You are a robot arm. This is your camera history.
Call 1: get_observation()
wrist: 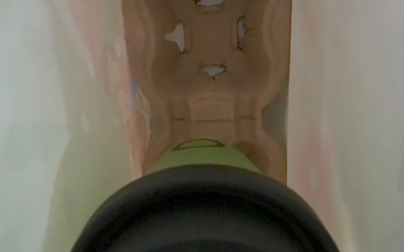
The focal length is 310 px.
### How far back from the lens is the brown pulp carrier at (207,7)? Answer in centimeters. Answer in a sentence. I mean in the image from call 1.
The distance from the camera to the brown pulp carrier at (207,7) is 23.4 centimeters.

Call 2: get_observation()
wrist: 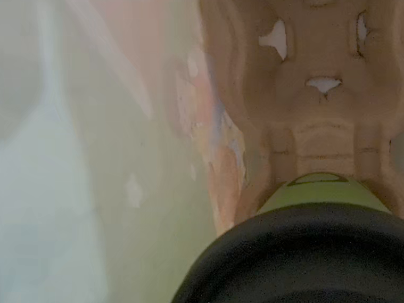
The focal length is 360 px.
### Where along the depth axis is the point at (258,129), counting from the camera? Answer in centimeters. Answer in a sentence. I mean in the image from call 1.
The depth of the point at (258,129) is 22.1 centimeters.

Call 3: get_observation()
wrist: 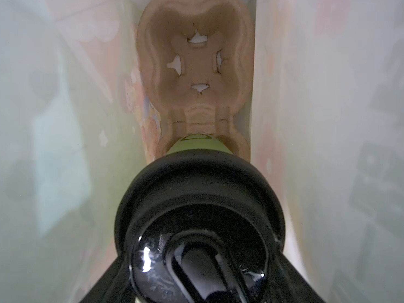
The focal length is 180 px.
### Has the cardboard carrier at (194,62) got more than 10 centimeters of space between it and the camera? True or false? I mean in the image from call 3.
True.

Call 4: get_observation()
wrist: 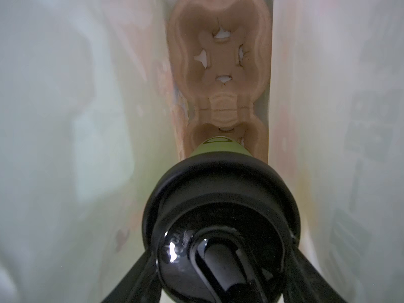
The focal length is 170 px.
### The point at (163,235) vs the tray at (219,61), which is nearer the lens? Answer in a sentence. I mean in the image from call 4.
Of the tray at (219,61) and the point at (163,235), the one nearer the lens is the point at (163,235).

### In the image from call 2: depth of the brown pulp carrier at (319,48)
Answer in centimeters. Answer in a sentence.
The depth of the brown pulp carrier at (319,48) is 20.0 centimeters.

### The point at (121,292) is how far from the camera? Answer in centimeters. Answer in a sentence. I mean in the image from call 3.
The depth of the point at (121,292) is 6.5 centimeters.

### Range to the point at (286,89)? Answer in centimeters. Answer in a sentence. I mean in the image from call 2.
Relative to the camera, the point at (286,89) sits at a depth of 20.2 centimeters.

